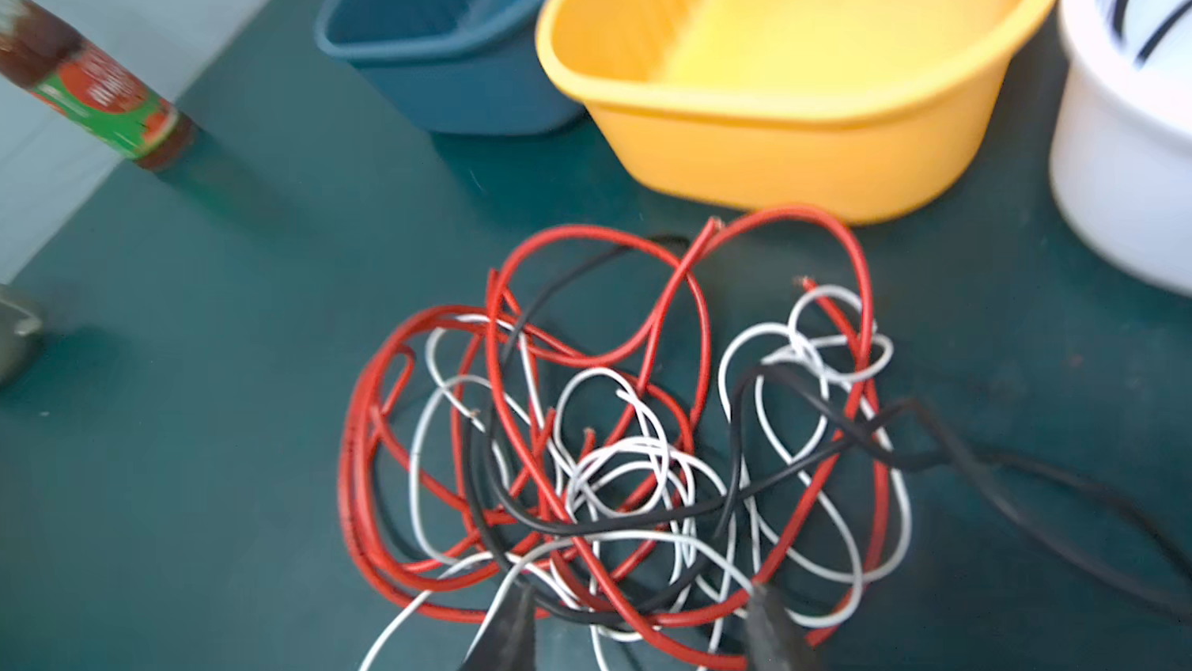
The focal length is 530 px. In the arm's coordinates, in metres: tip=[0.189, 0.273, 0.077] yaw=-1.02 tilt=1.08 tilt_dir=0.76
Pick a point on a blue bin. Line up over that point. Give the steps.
Blue bin: at (431, 9)
Going straight down, the gripper lands at: (707, 644)
Error right in the picture ≈ -0.146 m
Error up in the picture ≈ 0.323 m
Picture right, in the arm's axes = (cos(yaw), sin(yaw)) = (cos(-1.02), sin(-1.02)) = (0.523, -0.852)
Picture up, in the arm's axes = (-sin(yaw), cos(yaw)) = (0.852, 0.523)
Move = error right × picture right + error up × picture up = -0.146 × (0.523, -0.852) + 0.323 × (0.852, 0.523) = (0.199, 0.293) m
Goal = tip + move = (0.189, 0.273) + (0.199, 0.293) = (0.388, 0.566) m
Length of the move = √(0.199² + 0.293²) = 0.354 m
Already lined up (within 0.02 m)? 0.354 ≥ 0.02, so no
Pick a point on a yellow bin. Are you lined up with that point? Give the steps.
Yellow bin: at (789, 17)
Going straight down, the gripper lands at: (707, 644)
Error right in the picture ≈ 0.058 m
Error up in the picture ≈ 0.243 m
Picture right, in the arm's axes = (cos(yaw), sin(yaw)) = (cos(-1.02), sin(-1.02)) = (0.523, -0.852)
Picture up, in the arm's axes = (-sin(yaw), cos(yaw)) = (0.852, 0.523)
Move = error right × picture right + error up × picture up = 0.058 × (0.523, -0.852) + 0.243 × (0.852, 0.523) = (0.237, 0.078) m
Goal = tip + move = (0.189, 0.273) + (0.237, 0.078) = (0.426, 0.351) m
Length of the move = √(0.237² + 0.078²) = 0.250 m
Lined up (within 0.02 m)? 0.250 ≥ 0.02, so no
